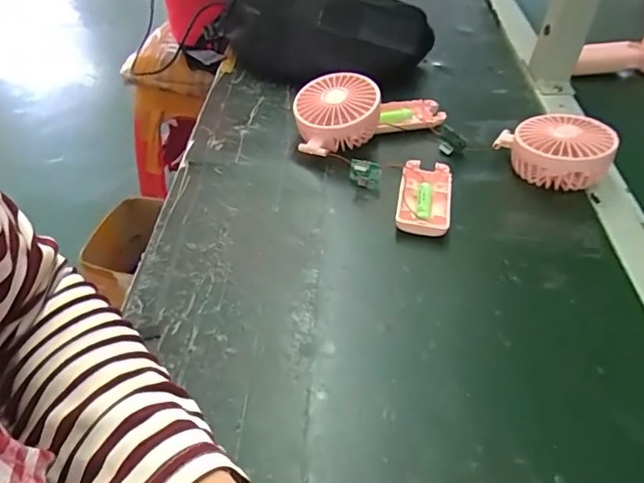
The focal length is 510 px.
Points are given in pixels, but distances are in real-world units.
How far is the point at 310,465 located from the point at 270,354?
0.271 feet

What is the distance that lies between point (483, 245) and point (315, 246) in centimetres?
14.3

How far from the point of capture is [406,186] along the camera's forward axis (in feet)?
1.599

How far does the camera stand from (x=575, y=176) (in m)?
0.489

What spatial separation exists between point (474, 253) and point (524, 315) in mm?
68

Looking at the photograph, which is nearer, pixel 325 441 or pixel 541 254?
pixel 325 441

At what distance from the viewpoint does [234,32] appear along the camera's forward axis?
2.130 feet

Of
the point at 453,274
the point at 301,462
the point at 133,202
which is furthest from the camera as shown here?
the point at 133,202

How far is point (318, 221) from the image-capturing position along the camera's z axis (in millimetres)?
461

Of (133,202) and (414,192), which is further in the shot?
(133,202)

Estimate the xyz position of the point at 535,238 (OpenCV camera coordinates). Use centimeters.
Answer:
(18.4, -0.2, 45.1)

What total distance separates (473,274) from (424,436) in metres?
0.146

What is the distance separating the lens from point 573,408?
337 mm

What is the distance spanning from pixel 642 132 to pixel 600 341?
44.4 centimetres

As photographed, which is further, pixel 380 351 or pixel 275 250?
pixel 275 250

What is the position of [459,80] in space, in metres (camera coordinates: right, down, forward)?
(0.180, -0.213, 0.681)

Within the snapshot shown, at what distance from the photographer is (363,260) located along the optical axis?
0.427 meters

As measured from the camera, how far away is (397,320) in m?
0.382

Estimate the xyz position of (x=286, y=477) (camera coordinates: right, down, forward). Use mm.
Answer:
(-21, 140, 301)

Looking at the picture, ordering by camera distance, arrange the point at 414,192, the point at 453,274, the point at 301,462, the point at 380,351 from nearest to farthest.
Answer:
1. the point at 301,462
2. the point at 380,351
3. the point at 453,274
4. the point at 414,192

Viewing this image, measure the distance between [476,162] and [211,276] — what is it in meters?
0.301

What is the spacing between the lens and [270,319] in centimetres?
38.3

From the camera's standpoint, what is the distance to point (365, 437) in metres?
0.322
